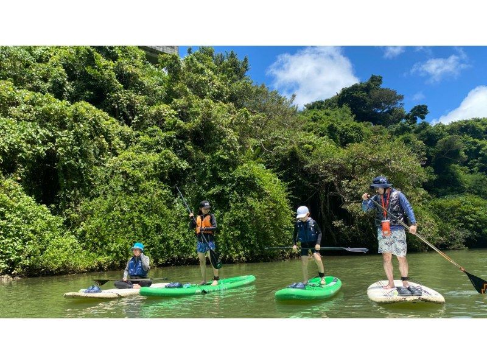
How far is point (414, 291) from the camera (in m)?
5.773
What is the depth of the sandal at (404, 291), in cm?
581.2
